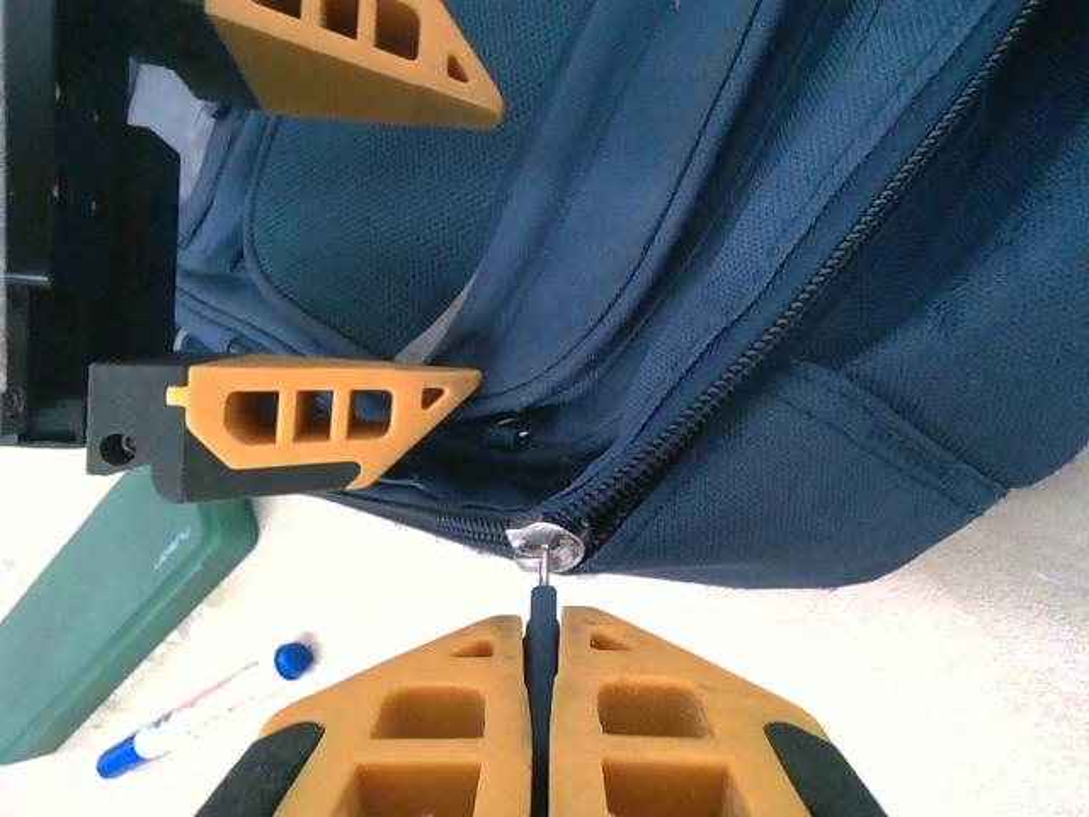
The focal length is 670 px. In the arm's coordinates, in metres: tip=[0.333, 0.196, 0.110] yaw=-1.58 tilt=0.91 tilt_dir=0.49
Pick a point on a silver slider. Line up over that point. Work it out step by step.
Silver slider: at (548, 545)
Spot straight below the gripper: (744, 629)
Gap right in the image ≈ -0.003 m
Gap up in the image ≈ 0.014 m
Image right, in the arm's axes = (cos(yaw), sin(yaw)) = (cos(-1.58), sin(-1.58)) = (-0.009, -1.000)
Image up, in the arm's axes = (-sin(yaw), cos(yaw)) = (1.000, -0.009)
Move = gap right × image right + gap up × image up = -0.003 × (-0.009, -1.000) + 0.014 × (1.000, -0.009) = (0.014, 0.003) m
New position = tip + move = (0.333, 0.196) + (0.014, 0.003) = (0.347, 0.199) m
Length of the move = √(0.014² + 0.003²) = 0.014 m
Lined up to begin with (within 0.02 m)? 0.014 < 0.02, so yes
